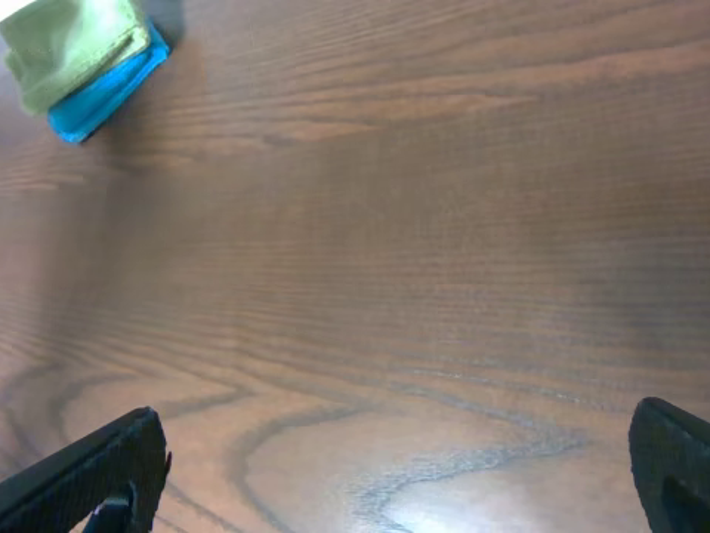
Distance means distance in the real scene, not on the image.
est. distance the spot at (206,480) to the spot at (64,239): 31.5 centimetres
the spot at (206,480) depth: 30.0 centimetres
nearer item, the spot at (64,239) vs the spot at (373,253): the spot at (373,253)
